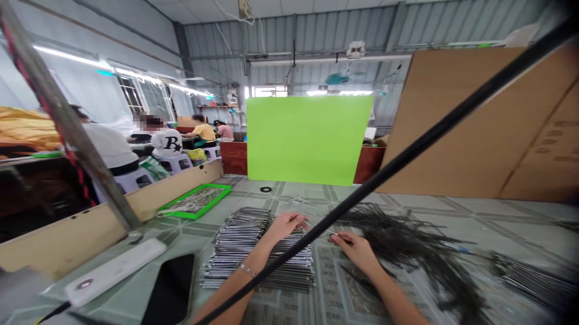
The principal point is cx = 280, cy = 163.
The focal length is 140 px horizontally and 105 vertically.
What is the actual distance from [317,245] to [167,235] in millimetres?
463

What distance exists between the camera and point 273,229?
35.0 centimetres

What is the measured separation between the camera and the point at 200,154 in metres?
2.776

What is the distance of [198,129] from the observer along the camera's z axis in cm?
282.2

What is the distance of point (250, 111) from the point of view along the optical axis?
74.7 cm

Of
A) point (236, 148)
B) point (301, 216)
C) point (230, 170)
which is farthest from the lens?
point (230, 170)

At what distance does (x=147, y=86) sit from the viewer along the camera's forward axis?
7.277ft

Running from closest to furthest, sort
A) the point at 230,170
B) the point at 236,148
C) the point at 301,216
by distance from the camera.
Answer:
1. the point at 301,216
2. the point at 236,148
3. the point at 230,170

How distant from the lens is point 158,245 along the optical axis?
1.253ft

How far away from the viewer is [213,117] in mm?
3816

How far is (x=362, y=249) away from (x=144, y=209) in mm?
673

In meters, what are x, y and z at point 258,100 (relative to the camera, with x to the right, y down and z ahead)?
(-0.111, -0.428, 0.725)

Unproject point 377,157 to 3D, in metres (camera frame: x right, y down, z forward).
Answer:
(0.516, -0.043, 0.746)

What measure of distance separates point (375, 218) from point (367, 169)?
391 millimetres

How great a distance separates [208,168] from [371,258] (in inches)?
31.39

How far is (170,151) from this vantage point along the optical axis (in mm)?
2302

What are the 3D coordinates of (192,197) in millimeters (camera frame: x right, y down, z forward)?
(-388, 205, 632)

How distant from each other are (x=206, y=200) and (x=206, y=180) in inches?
8.51

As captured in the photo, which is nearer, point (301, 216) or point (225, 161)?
point (301, 216)

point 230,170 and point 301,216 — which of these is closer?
point 301,216

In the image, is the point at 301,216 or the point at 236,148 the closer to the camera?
the point at 301,216

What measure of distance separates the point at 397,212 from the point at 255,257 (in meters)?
0.621

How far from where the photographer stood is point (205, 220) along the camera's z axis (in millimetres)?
517
